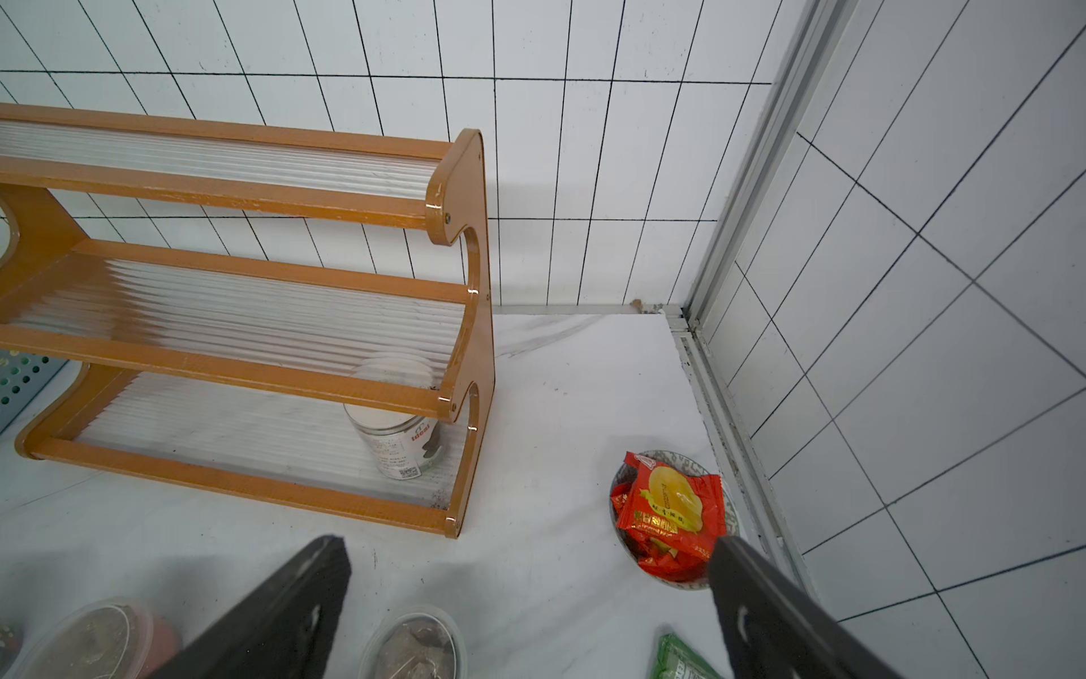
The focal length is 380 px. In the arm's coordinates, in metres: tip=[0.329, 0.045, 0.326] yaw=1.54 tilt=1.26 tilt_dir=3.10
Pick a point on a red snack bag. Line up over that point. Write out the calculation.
Red snack bag: at (673, 507)
Going straight down, the gripper lands: below the image
Error right in the image ≈ 0.138 m
Error up in the image ≈ 0.117 m
Image right, in the arm's axes = (cos(yaw), sin(yaw)) = (cos(1.54), sin(1.54)) = (0.031, 1.000)
Image up, in the arm's axes = (-sin(yaw), cos(yaw)) = (-1.000, 0.031)
Move = error right · image right + error up · image up = 0.138 · (0.031, 1.000) + 0.117 · (-1.000, 0.031) = (-0.113, 0.142) m
Goal = tip + move = (0.329, 0.045) + (-0.113, 0.142) = (0.216, 0.187) m
Distance to move = √((-0.113)² + 0.142²) = 0.181 m
Lined up already (within 0.02 m)? 0.181 ≥ 0.02, so no
